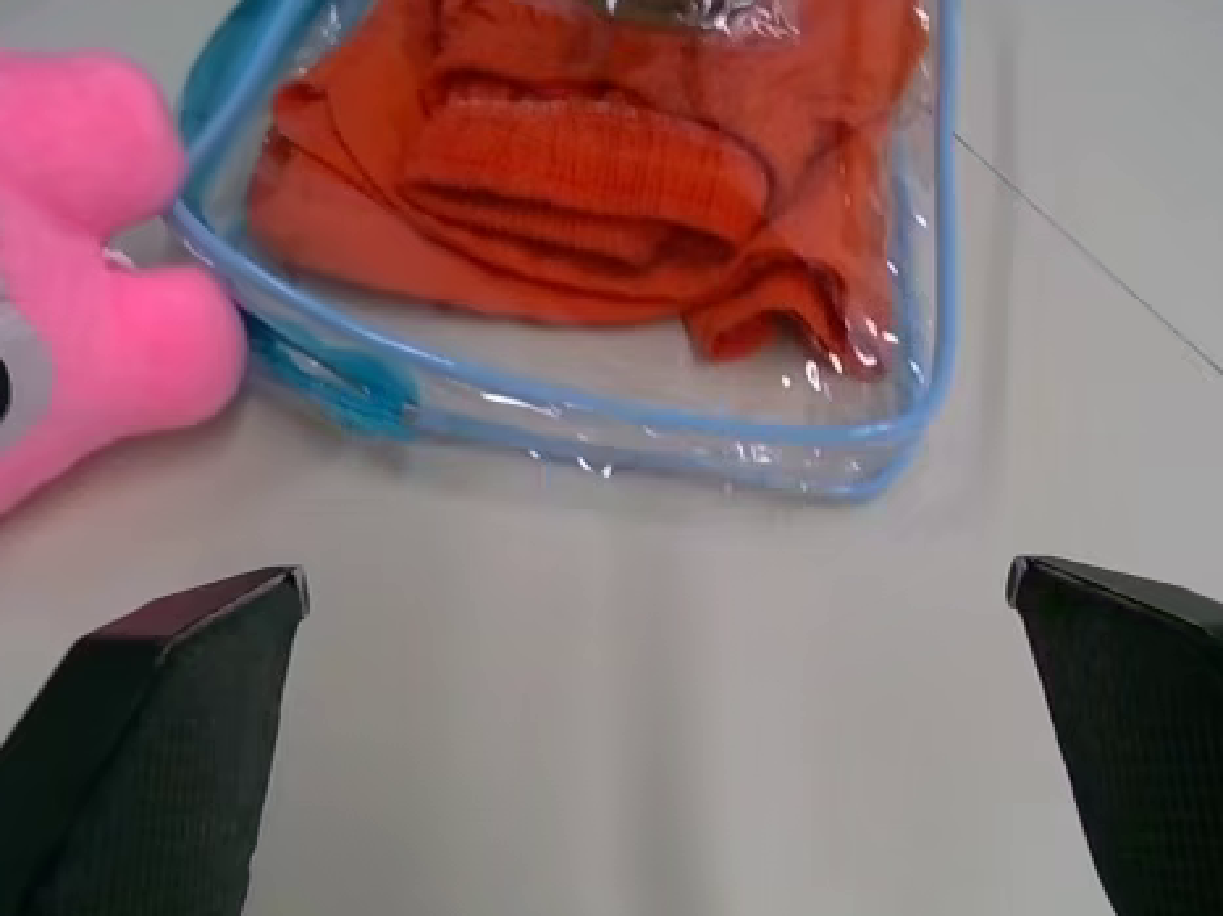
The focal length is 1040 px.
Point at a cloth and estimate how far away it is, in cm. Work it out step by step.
Position in the image: (505, 156)
Endpoints: (325, 60), (885, 133)
Apparent span = √((885 - 325)² + (133 - 60)²) = 565 px
Physical span ≈ 15.5 cm
Distance = focal length · physical span / apparent span = 1040 · 15.5 / 565 = 28.5 cm
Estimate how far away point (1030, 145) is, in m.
0.351
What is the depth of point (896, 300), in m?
0.289
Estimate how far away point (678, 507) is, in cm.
25.1
